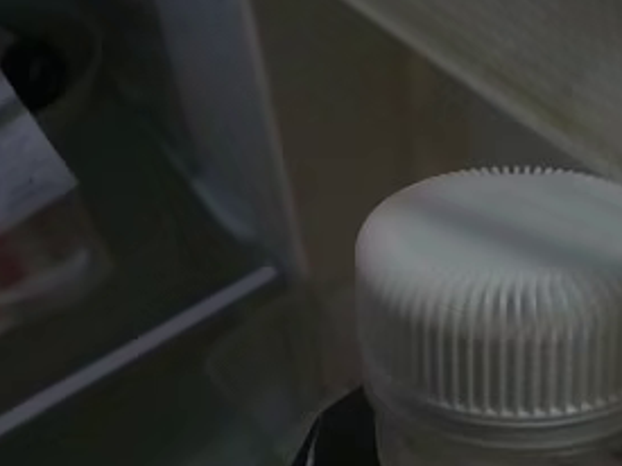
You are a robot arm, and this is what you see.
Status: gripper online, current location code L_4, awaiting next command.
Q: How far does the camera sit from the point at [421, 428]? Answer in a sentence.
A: Its depth is about 0.074 metres.
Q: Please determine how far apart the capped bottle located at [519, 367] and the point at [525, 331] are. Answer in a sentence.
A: The distance is about 0.003 metres.
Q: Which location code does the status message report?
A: The status message reports location code L_4.
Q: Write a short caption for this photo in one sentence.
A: A white ridged cap stands out in close-up against a dim, blurry background.
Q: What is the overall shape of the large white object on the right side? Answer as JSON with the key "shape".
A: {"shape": "cylindrical"}
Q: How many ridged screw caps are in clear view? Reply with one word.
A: One
